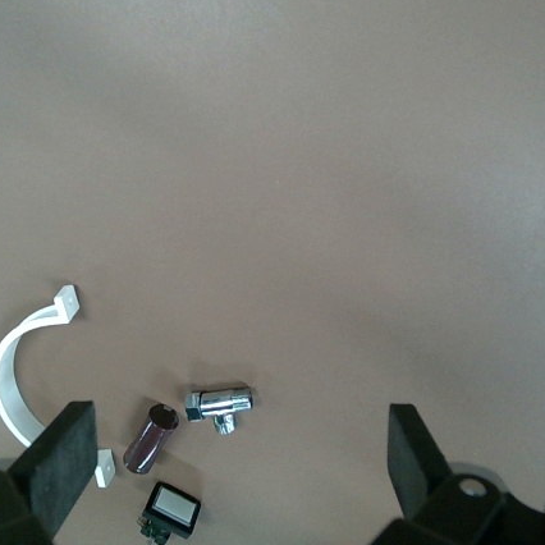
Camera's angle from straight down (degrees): 21
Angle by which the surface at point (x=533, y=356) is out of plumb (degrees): 90
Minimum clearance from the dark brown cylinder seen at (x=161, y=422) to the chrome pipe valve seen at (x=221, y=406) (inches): 0.7
